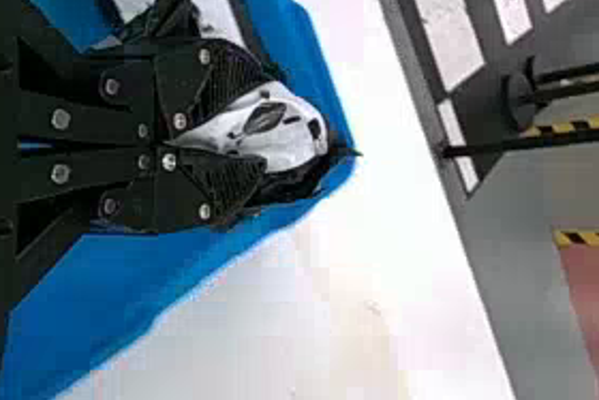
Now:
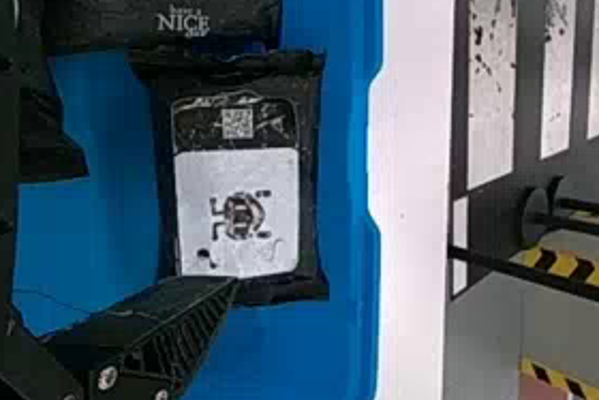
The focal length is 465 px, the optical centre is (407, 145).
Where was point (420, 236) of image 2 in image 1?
[372, 61]
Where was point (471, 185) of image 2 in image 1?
[449, 86]
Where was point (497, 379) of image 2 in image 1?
[537, 256]
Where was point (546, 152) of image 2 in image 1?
[512, 37]
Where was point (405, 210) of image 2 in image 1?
[349, 38]
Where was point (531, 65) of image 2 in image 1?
out of view
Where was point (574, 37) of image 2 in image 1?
out of view
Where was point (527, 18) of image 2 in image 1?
out of view
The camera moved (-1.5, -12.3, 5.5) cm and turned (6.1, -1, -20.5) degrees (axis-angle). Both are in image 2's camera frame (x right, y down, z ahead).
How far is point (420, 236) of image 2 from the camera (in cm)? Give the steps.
In image 1: (372, 61)
Lens distortion: small
Corrected for the turn = (372, 61) rotated by (-6.1, 1, 20.5) degrees = (403, 105)
Disparity in y = 105 - 236 = -131 px
Pixels from centre = 105 - 145 = -40 px
Depth = (focal length · move down - pixels from centre · move ahead) / disparity = (465 · (-12.3) - (-40) · 5.5) / (-131) = (-5719.5 - (-220)) / (-131) = -5499.5 / (-131) = 42.0 cm
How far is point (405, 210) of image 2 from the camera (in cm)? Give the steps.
In image 1: (349, 38)
Lens distortion: small
Corrected for the turn = (349, 38) rotated by (-6.1, 1, 20.5) degrees = (390, 76)
Disparity in y = 76 - 210 = -134 px
Pixels from centre = 76 - 145 = -69 px
Depth = (focal length · move down - pixels from centre · move ahead) / disparity = (465 · (-12.3) - (-69) · 5.5) / (-134) = (-5719.5 - (-379.5)) / (-134) = -5340 / (-134) = 39.9 cm
